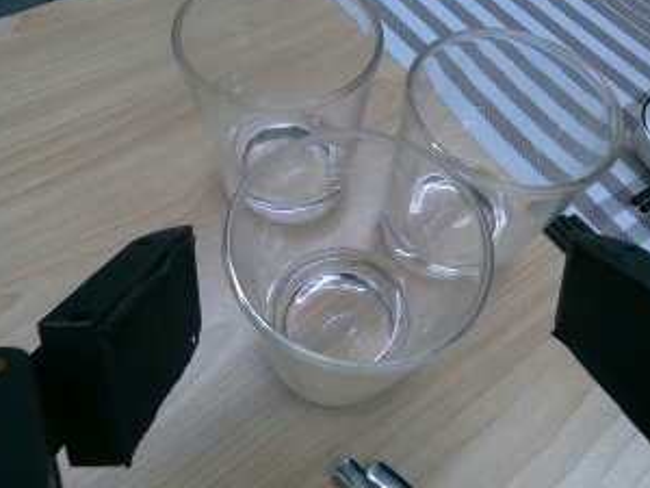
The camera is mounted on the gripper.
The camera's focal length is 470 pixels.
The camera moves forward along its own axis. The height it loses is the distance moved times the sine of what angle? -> 63 deg
